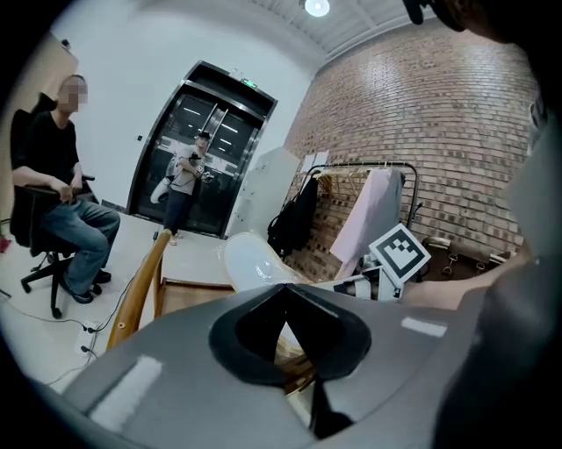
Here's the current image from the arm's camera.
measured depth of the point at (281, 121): 2.61 m.
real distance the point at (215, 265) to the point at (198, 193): 1.52 m.
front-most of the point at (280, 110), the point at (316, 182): The point at (316, 182).
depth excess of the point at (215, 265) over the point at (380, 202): 1.17 m.
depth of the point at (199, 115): 1.91 m.
